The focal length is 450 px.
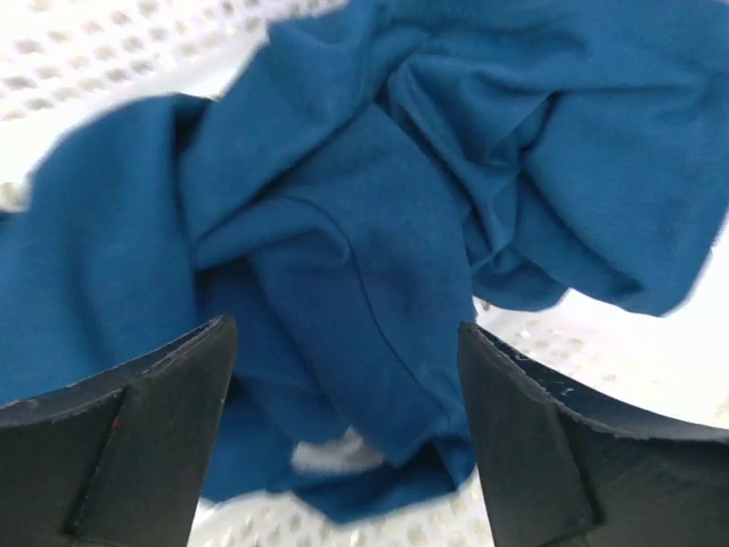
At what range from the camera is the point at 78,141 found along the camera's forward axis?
0.156 meters

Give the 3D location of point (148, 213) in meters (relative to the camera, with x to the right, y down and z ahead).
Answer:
(-0.075, -0.022, 0.154)

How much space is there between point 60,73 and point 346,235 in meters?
0.146

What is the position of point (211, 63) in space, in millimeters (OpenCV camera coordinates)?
(-72, -102, 211)

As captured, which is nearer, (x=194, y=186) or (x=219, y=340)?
(x=219, y=340)

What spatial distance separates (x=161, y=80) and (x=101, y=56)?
2.5cm

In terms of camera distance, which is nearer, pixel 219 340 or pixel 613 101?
pixel 219 340

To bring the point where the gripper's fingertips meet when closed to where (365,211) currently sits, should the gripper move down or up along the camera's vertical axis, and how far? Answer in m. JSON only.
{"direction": "up", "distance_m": 0.042}

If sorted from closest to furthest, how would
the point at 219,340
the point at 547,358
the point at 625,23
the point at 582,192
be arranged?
the point at 219,340 < the point at 625,23 < the point at 582,192 < the point at 547,358

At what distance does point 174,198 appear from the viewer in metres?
0.162

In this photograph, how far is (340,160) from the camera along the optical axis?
17.5 cm

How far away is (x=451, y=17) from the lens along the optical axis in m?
0.178

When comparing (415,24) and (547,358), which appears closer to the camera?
(415,24)

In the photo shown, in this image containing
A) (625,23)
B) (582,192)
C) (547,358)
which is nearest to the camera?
(625,23)

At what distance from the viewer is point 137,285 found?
156mm

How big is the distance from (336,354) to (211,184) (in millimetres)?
79

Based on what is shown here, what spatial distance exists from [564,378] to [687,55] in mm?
133

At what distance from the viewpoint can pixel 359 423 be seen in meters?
0.173

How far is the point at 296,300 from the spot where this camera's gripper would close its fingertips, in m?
0.031

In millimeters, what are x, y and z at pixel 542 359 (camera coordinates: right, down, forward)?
(117, 54, 288)

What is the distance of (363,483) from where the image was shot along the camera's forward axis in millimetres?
195

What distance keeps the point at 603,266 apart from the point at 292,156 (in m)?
0.139

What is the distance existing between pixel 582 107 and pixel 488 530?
0.826 feet

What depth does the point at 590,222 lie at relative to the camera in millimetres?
180

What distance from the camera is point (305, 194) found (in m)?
0.167

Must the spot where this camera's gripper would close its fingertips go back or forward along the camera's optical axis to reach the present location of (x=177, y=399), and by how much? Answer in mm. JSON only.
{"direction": "back", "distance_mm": 47}

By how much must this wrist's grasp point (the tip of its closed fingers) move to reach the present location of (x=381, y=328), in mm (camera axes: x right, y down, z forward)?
(13, 3, 26)
